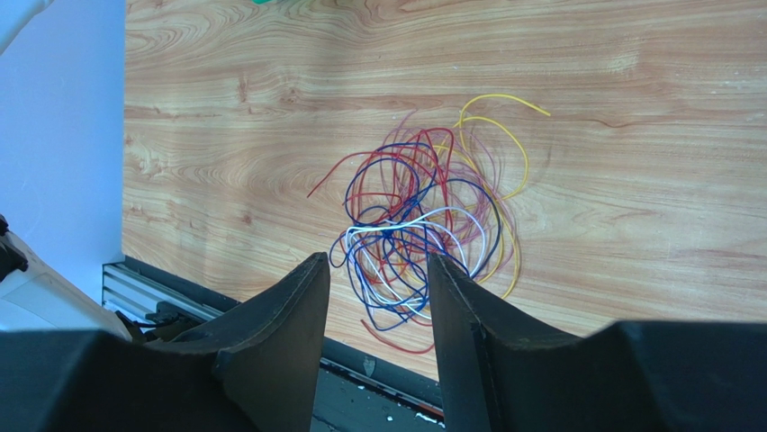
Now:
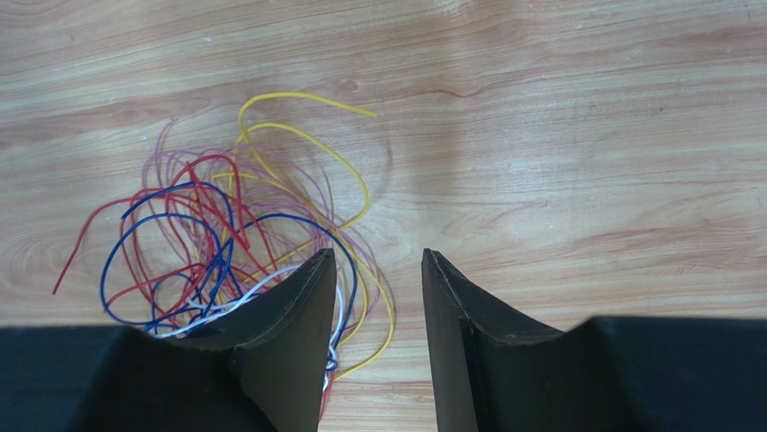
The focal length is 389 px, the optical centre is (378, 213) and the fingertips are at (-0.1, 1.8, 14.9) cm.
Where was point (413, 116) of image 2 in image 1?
[573, 134]
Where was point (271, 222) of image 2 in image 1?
[453, 186]
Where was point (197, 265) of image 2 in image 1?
[395, 203]
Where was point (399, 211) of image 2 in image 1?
[544, 197]
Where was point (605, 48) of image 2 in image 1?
[732, 109]
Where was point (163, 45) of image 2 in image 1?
[427, 67]
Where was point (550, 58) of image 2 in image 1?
[685, 111]
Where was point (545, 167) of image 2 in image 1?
[665, 187]
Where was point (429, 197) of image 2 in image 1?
[569, 191]
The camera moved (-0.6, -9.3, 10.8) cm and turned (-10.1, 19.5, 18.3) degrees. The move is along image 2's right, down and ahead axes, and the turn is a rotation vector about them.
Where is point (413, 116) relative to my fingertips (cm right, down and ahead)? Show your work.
In image 1: (573, 134)
Lens distortion: small
Without the rotation = (573, 134) rotated by (10.1, -19.5, -18.3) degrees = (392, 34)
Shift in y = 34 - 116 = -82 px
Pixels from centre = 34 - 213 = -179 px
Depth = (focal length * move down - pixels from centre * move ahead) / shift = (389 * (-9.3) - (-179) * 10.8) / (-82) = (-3617.7 - (-1933.2)) / (-82) = -1684.5 / (-82) = 20.5 cm
Right of the camera = (x - centre x) * depth / focal length = (413 - 378) * 20.5 / 389 = 1.8 cm
Down from the camera = (y - centre y) * depth / focal length = (116 - 213) * 20.5 / 389 = -5.1 cm
From the fingertips = (right, down, depth) - fingertips = (1.8, -5.1, 20.5) - (-0.1, 1.8, 14.9) = (1.9, -6.9, 5.6) cm
Between the fingers? no
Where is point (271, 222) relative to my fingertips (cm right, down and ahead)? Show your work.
In image 1: (453, 186)
Lens distortion: small
Without the rotation = (453, 186) rotated by (10.1, -19.5, -18.3) degrees = (297, 115)
Shift in y = 115 - 222 = -107 px
Pixels from centre = 115 - 213 = -98 px
Depth = (focal length * move down - pixels from centre * move ahead) / shift = (389 * (-9.3) - (-98) * 10.8) / (-107) = (-3617.7 - (-1058.4)) / (-107) = -2559.3 / (-107) = 23.9 cm
Right of the camera = (x - centre x) * depth / focal length = (271 - 378) * 23.9 / 389 = -6.6 cm
Down from the camera = (y - centre y) * depth / focal length = (222 - 213) * 23.9 / 389 = 0.6 cm
From the fingertips = (right, down, depth) - fingertips = (-6.6, 0.6, 23.9) - (-0.1, 1.8, 14.9) = (-6.5, -1.2, 9.0) cm
Between the fingers? no
